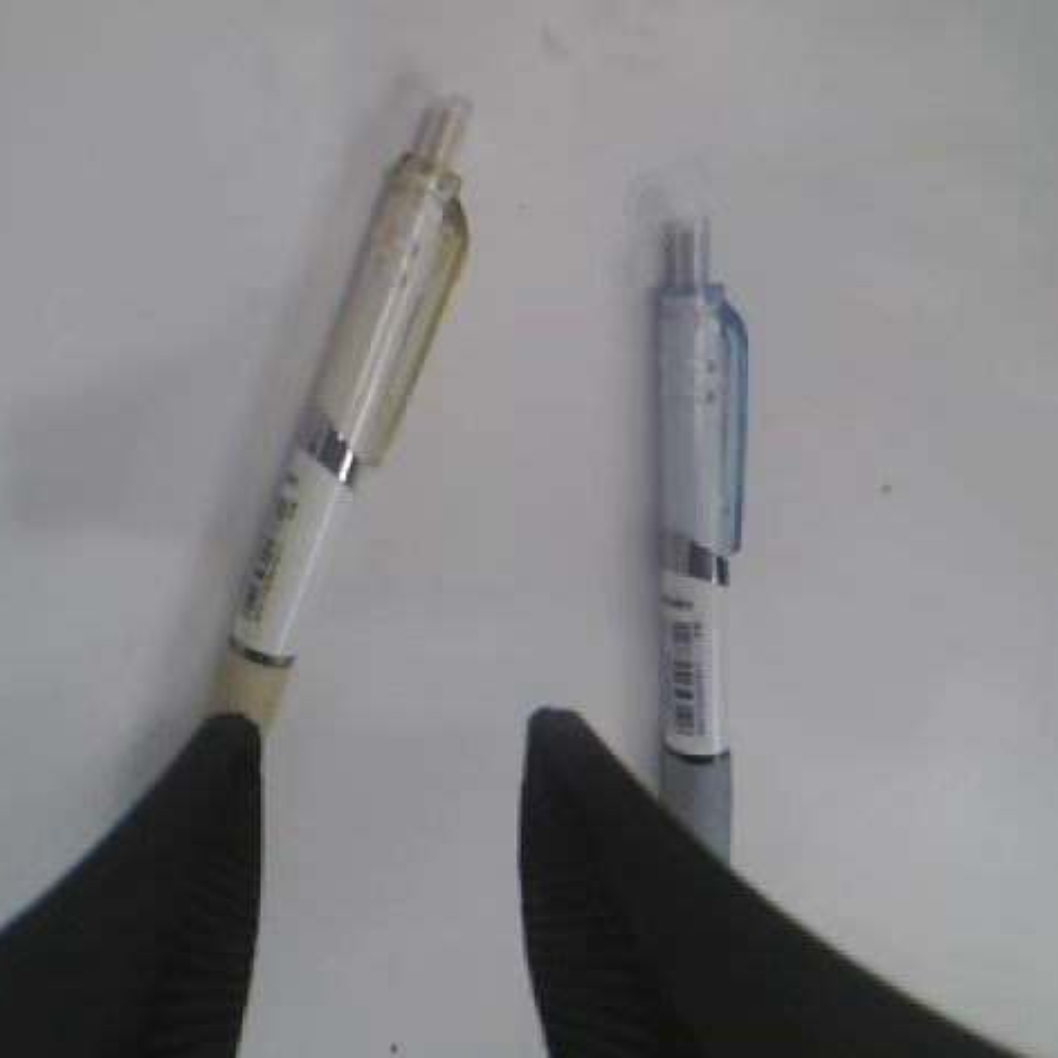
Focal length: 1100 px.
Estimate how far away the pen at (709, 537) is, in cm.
19.5
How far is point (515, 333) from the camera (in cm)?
18.8
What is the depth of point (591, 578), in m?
0.199
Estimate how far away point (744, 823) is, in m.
0.214
